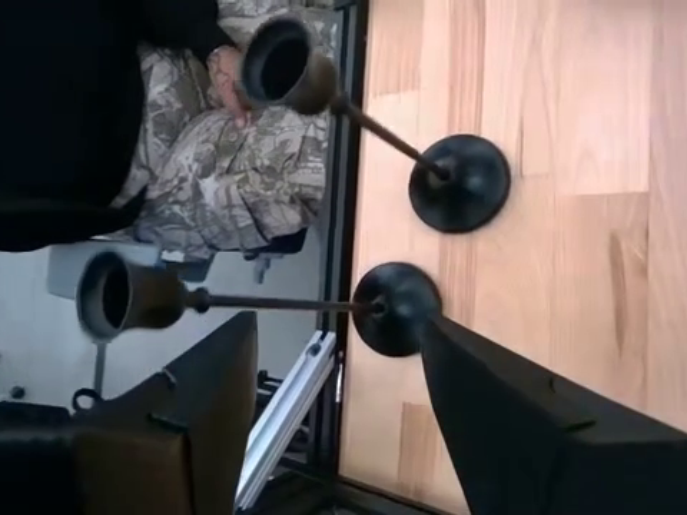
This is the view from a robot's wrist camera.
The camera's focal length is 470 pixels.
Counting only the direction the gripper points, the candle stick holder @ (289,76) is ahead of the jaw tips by 80 mm.
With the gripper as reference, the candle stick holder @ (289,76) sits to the left.
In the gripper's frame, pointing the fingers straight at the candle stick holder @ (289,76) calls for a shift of 15 mm left and 57 mm up.
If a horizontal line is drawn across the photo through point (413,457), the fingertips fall above it.
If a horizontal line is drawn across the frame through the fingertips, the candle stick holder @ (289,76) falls above it.
